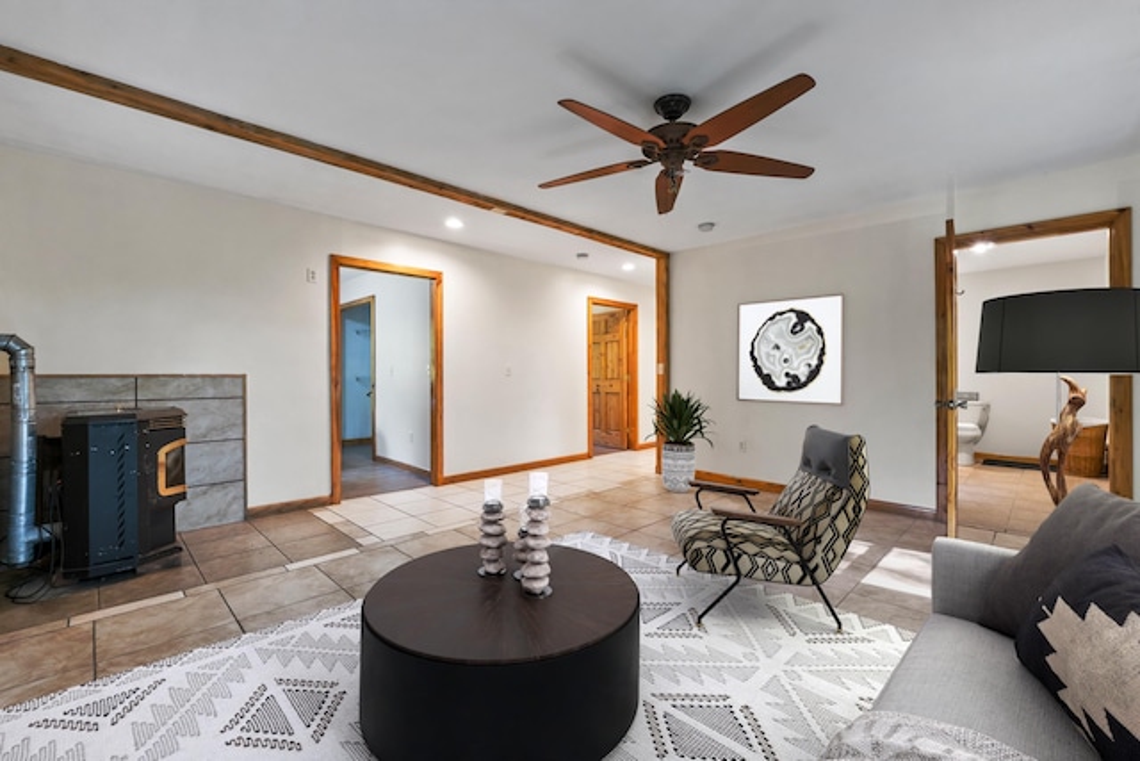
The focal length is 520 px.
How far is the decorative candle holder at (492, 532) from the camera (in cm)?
196.1
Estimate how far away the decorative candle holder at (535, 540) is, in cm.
182.3
